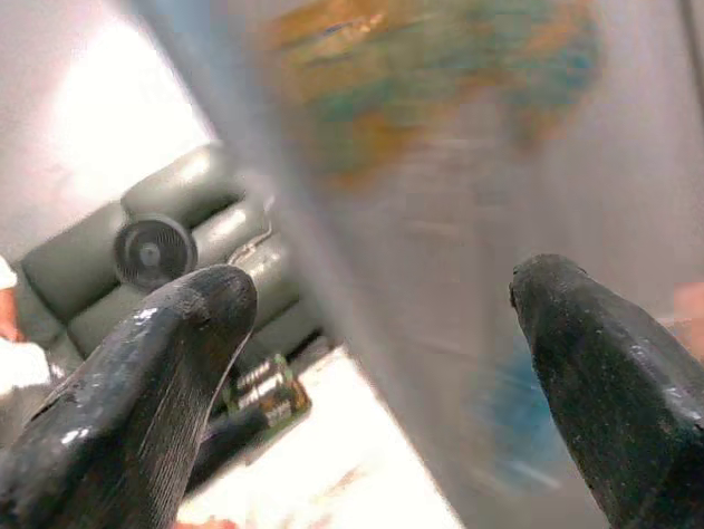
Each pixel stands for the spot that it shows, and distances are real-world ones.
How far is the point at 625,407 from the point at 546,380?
0.025 metres

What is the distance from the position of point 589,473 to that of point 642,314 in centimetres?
2.9

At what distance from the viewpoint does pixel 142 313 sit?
71mm

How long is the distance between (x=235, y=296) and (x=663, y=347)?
0.249 ft

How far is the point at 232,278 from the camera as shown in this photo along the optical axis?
0.322ft

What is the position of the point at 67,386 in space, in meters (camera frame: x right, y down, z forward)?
(-0.038, 0.016, 0.061)

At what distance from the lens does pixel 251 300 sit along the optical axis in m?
0.106

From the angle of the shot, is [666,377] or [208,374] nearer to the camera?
[666,377]

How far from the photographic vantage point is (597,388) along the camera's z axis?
70 millimetres

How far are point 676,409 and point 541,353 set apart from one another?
1.25 inches

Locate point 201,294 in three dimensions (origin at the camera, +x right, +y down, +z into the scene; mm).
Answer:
(-27, 5, 81)

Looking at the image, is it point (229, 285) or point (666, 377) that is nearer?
point (666, 377)

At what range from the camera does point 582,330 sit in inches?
2.89

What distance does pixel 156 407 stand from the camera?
6.3cm

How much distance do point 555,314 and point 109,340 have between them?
0.075 meters

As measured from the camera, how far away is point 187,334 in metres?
0.073

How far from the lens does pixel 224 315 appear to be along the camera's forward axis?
8.9 centimetres

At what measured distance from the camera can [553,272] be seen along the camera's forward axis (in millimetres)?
93

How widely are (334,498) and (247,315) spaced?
1.015 m

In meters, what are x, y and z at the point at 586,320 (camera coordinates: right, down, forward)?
(0.038, 0.009, 0.073)
